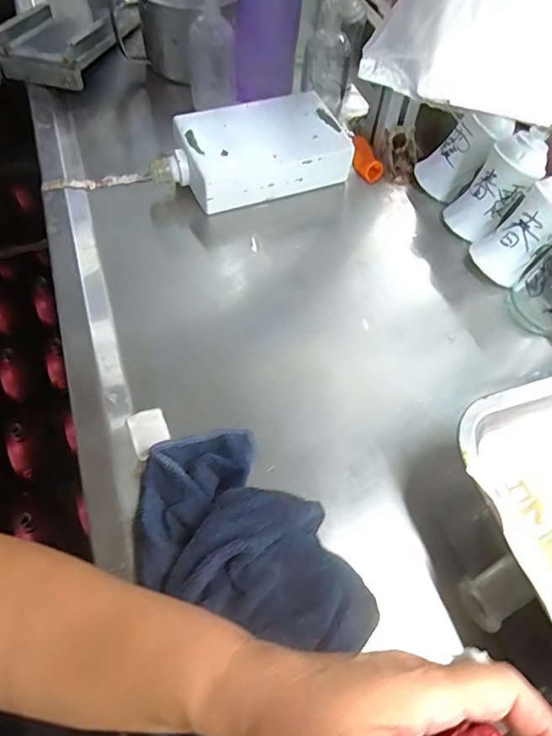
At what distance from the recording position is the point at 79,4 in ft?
2.318

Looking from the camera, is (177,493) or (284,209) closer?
(177,493)

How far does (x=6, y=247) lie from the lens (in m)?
1.055

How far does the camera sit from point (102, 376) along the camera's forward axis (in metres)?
0.395

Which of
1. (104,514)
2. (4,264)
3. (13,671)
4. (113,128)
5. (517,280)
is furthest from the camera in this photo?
(4,264)

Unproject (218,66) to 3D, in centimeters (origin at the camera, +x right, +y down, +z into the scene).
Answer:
(-6.9, -35.9, 57.3)

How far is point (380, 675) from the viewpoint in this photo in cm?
20.0

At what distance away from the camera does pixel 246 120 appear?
51.0 cm

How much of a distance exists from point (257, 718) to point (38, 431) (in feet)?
2.650

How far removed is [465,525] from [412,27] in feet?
1.174

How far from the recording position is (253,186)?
50.1cm

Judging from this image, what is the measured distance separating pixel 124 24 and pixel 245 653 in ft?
2.450

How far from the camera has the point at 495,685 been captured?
19.9cm

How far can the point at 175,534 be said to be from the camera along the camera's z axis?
1.036 ft

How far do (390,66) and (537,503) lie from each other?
1.045 ft

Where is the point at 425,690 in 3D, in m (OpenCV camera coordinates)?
(0.061, 0.131, 0.195)

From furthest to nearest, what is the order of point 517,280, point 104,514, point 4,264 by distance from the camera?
point 4,264, point 517,280, point 104,514

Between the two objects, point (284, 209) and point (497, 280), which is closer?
point (497, 280)

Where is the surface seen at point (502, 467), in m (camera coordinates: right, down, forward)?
(0.143, 0.063, 0.303)

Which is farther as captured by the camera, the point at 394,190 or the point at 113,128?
the point at 113,128

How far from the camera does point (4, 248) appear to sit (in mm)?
1050

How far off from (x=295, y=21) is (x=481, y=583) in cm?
60.7

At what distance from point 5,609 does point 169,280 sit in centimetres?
41.8
